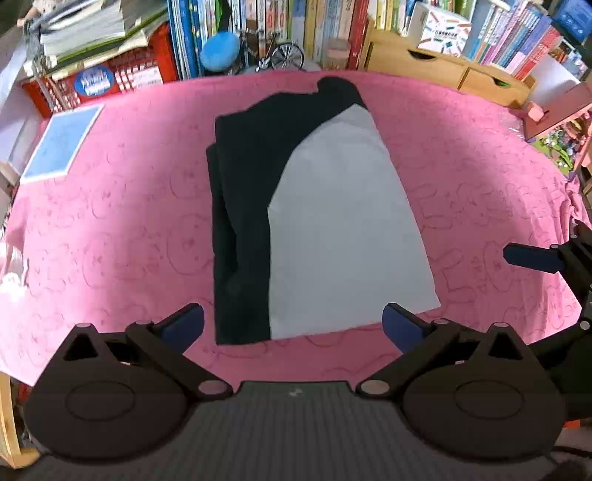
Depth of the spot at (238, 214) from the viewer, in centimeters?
26.1 cm.

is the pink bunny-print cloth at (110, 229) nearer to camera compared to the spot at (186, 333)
No.

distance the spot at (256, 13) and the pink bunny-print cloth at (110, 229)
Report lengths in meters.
0.430 m.

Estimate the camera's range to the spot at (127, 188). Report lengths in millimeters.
330 mm.

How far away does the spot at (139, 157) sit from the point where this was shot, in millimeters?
354 mm.

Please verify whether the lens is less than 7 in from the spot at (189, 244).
No.

